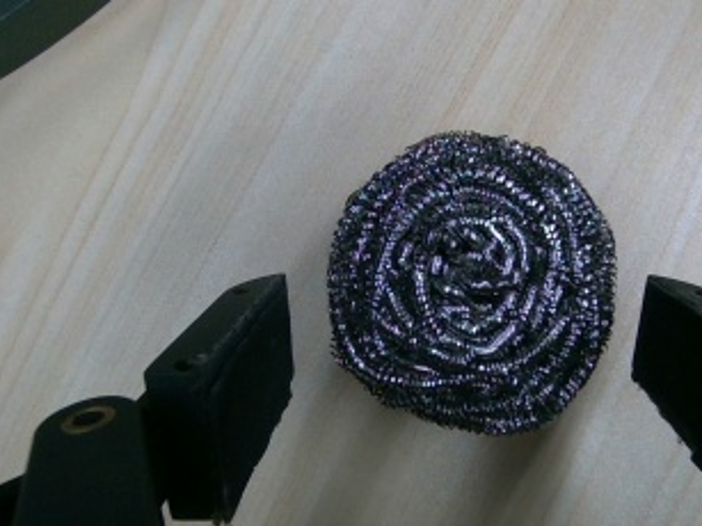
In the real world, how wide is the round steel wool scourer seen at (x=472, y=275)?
5.2 cm.

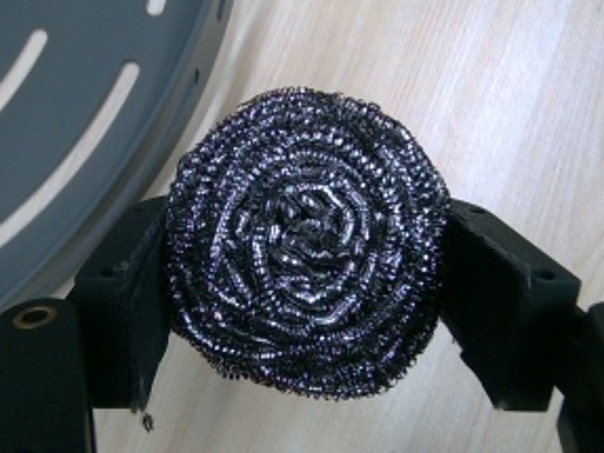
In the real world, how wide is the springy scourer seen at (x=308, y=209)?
5.2 cm.

